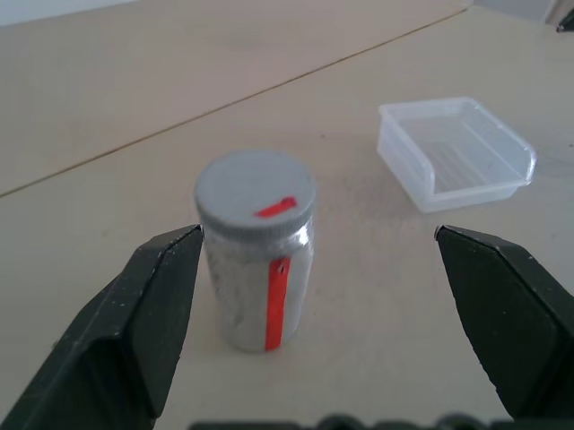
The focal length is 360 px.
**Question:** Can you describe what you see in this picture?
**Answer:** Two black gripper fingers are spread open over a light wooden surface holding a silver-grey cylinder with red strips on it and an empty clear plastic container.

**Question:** Guess how far the spot at column 256, row 193 is from the lens. (Unit: millimetres)
**Answer:** 135 millimetres

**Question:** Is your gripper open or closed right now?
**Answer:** My gripper is open, with its two black fingers spread apart.

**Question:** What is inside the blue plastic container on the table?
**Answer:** The plastic container is clear rather than blue, and it looks empty.

